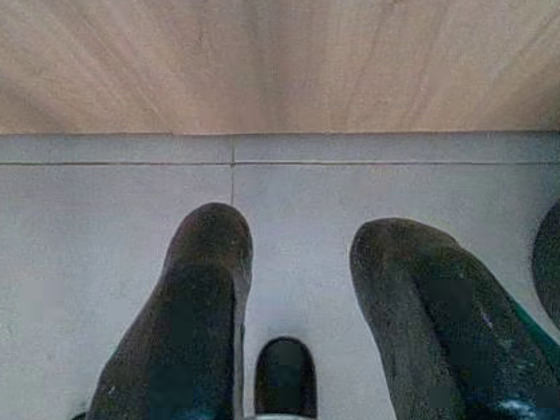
> Of the surface at 434,51 and the surface at 106,237, which has the smaller depth?
surface at 434,51
> Tell me: the surface at 292,257 or the surface at 489,331, which is nearer the camera?
surface at 489,331
> I want to know how far the surface at 359,10 is from the surface at 6,408. Give it in inches. Round it.
24
> Is the surface at 173,84 less than 8 inches away from where the picture was taken? Yes or no?
No.
> How far does the camera sit from the surface at 359,10? Give it in inches. Round it.
15
> How far back from the lens is the surface at 6,408? Give it in inches. Round it.
25
